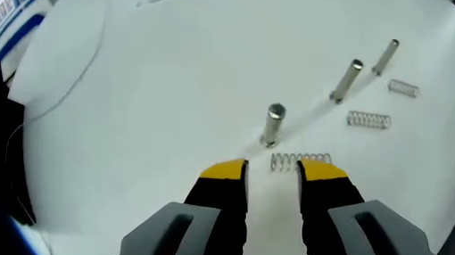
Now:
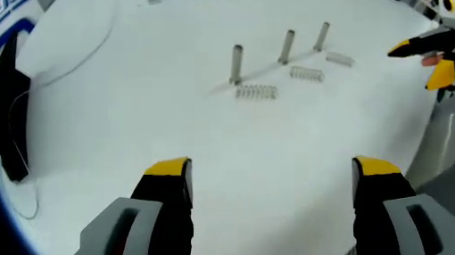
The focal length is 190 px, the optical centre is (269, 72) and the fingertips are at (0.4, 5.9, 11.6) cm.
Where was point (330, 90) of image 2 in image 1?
[396, 144]
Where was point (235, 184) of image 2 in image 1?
out of view
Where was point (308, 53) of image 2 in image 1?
[366, 80]
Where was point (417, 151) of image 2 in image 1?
out of view
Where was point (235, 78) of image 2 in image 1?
[268, 139]
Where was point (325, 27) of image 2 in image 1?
[392, 46]
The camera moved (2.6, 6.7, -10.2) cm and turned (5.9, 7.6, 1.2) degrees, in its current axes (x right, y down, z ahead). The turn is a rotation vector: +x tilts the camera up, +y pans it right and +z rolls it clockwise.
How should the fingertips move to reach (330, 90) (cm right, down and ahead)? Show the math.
In image 1: (396, 144)
Lens distortion: too large to triangulate
Depth by eye ≈ 28.0 cm
Right of the camera ≈ 9.4 cm
Down from the camera ≈ 2.8 cm
From the fingertips = (right, down, depth) − fingertips = (9.4, 2.8, 28.0) − (0.4, 5.9, 11.6) = (9.0, -3.1, 16.4) cm
Is that point where the fingertips would close? no
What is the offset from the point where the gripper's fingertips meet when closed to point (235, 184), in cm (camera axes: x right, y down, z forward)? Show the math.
In image 1: out of view, so can't triangulate
Depth by eye ≈ 15.8 cm
Right of the camera ≈ -3.3 cm
Down from the camera ≈ 10.8 cm
From the fingertips = (right, down, depth) − fingertips = (-3.3, 10.8, 15.8) − (0.4, 5.9, 11.6) = (-3.7, 4.9, 4.2) cm
Is that point where the fingertips would close? no
